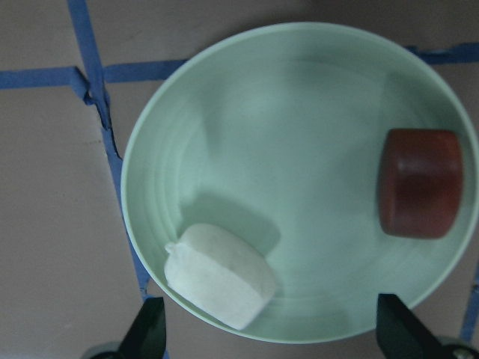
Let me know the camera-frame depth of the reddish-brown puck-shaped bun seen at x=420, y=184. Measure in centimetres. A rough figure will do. 17 cm
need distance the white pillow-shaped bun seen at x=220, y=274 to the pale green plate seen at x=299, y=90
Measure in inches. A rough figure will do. 4 in
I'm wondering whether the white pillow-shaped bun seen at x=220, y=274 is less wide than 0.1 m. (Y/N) Y
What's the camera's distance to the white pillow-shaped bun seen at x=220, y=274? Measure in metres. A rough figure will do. 0.19 m
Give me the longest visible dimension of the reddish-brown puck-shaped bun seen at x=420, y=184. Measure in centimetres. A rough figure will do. 6 cm
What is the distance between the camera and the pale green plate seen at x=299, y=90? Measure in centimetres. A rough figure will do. 19 cm
